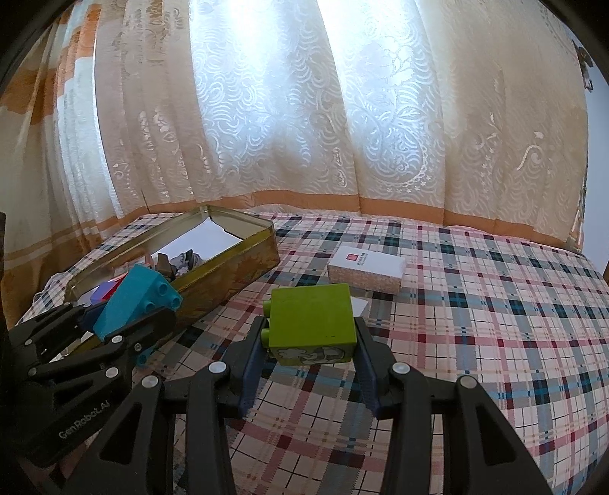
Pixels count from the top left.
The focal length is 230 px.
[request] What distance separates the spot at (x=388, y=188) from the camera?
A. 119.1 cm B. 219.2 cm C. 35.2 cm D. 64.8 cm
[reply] C
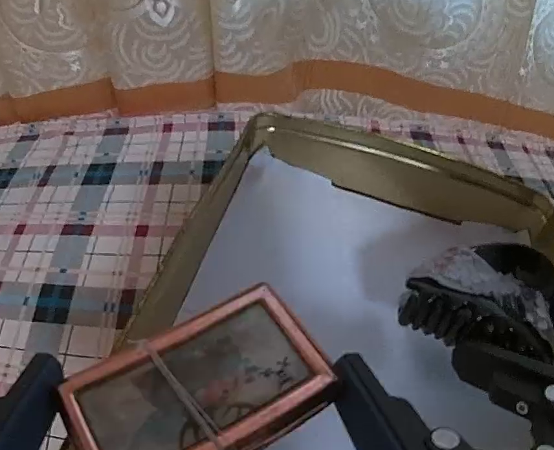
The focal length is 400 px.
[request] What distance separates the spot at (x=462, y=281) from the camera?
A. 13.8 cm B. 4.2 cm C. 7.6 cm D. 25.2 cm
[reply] A
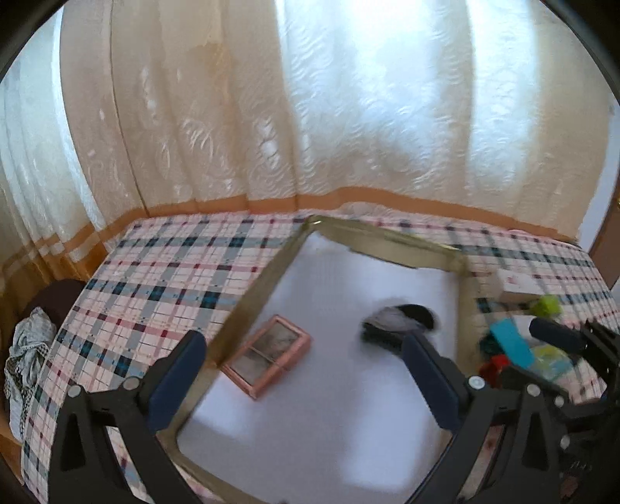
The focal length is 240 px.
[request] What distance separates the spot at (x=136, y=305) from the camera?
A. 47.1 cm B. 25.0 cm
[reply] B
